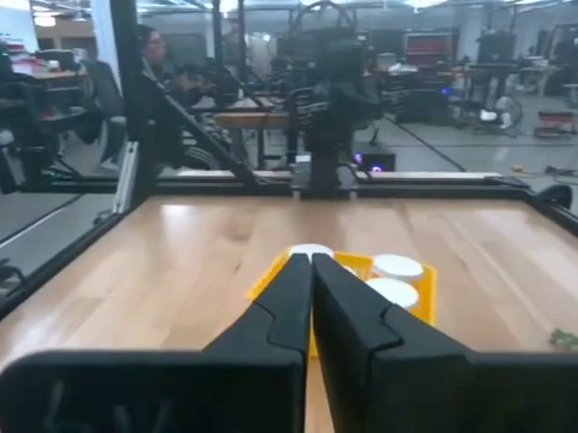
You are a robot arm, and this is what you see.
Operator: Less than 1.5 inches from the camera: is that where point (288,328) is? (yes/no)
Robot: no
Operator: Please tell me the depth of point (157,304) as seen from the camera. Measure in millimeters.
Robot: Estimated at 424 millimeters.
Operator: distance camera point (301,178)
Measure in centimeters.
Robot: It's about 77.8 centimeters away.
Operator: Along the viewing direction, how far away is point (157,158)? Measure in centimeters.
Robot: Depth: 76.4 centimeters.
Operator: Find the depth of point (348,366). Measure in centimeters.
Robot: It's about 7.3 centimeters away.
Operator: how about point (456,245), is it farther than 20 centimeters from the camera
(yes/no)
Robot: yes
